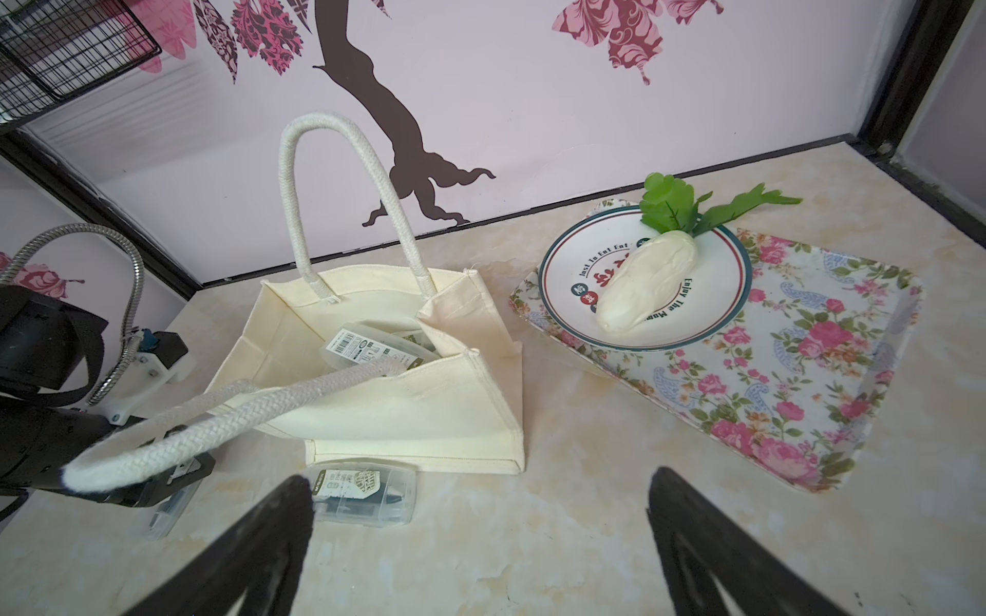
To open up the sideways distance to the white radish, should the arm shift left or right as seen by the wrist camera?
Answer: left
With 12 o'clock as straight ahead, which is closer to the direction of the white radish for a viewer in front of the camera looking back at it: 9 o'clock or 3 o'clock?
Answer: 9 o'clock
